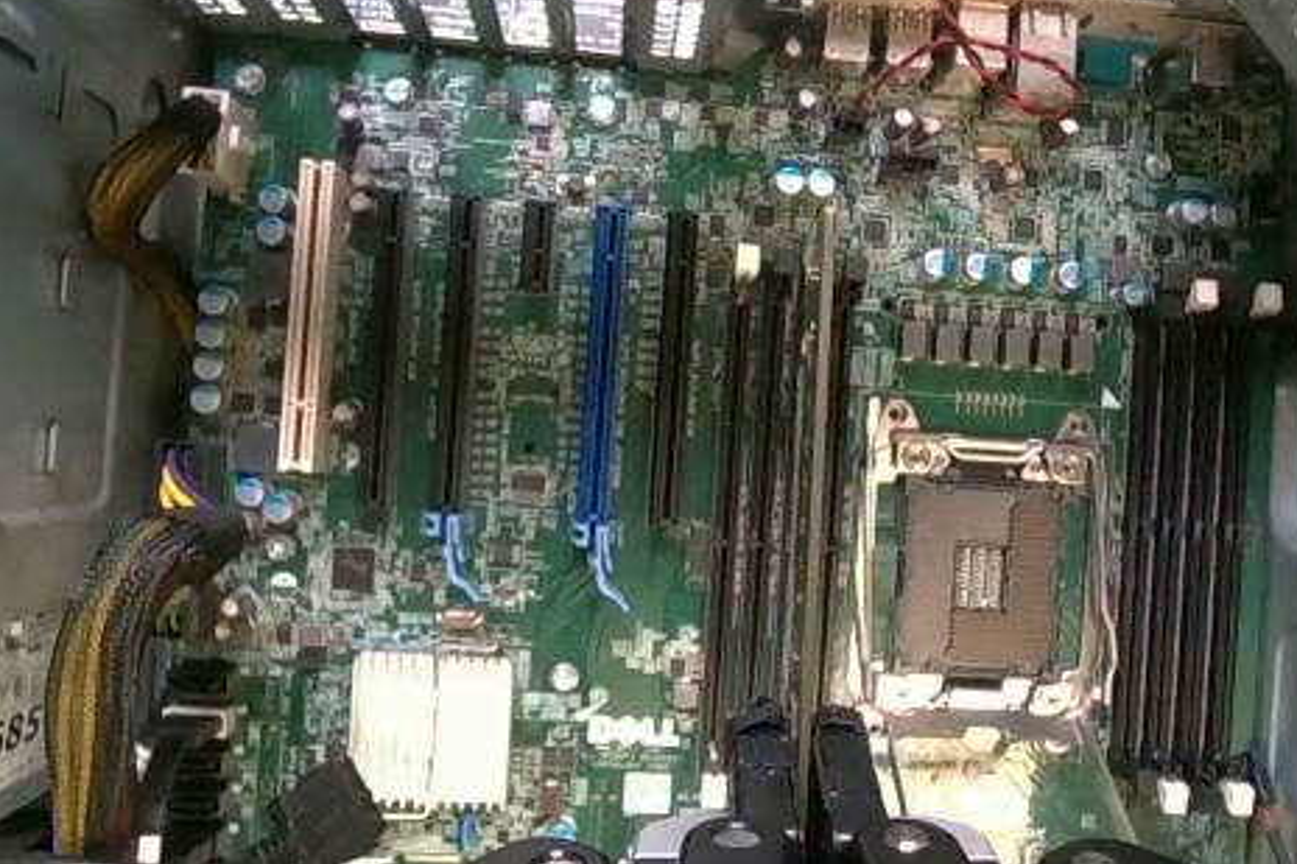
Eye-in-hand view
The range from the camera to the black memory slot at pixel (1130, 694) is 329 millimeters.
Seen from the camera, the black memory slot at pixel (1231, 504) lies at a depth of 332 millimeters.
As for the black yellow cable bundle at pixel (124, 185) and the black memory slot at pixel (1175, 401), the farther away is the black memory slot.
